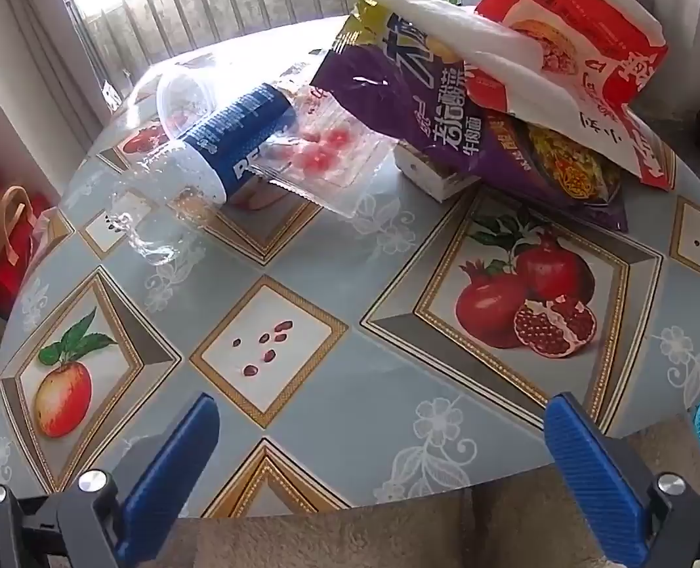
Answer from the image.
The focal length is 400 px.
1. How far does the camera sit from the surface at (369, 154) in inches?
10 inches.
2. How far does the camera sit from the surface at (354, 98) in inches?
7 inches.
3. How far does the camera sit from the surface at (100, 248) in inches?
11 inches.
4. How far does the camera sit from the surface at (350, 332) in inches?
8 inches.
5. How far does the camera sit from the surface at (311, 166) in inches?
9 inches.
6. How far does the camera sit from the surface at (389, 29) in inches?
9 inches.
7. How far is the surface at (118, 137) from me, looking through this camera in inches?
16 inches.
